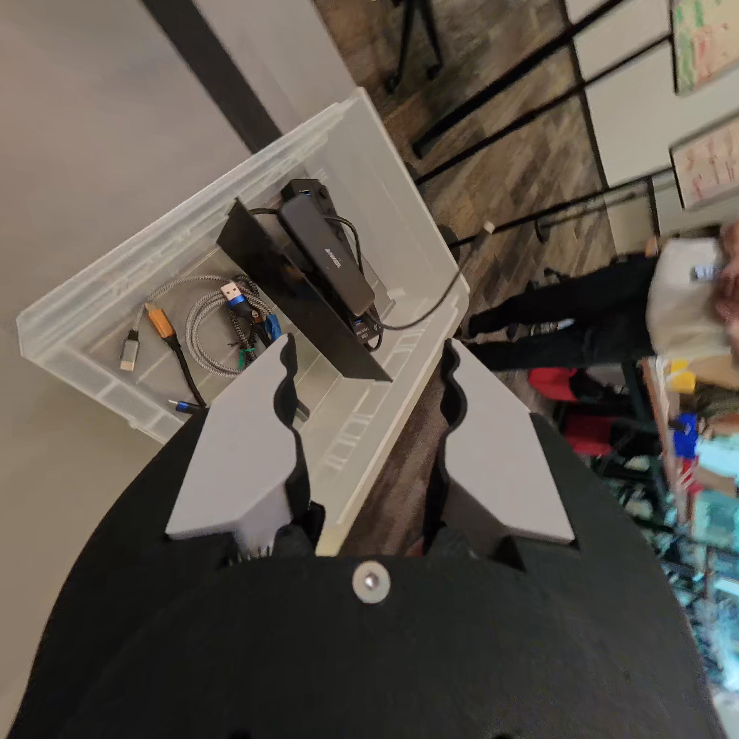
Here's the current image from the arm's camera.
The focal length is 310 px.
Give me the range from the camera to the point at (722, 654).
About 408.1 centimetres.
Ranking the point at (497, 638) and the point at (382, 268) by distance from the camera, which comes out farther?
The point at (382, 268).
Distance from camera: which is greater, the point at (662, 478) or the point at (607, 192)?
The point at (662, 478).
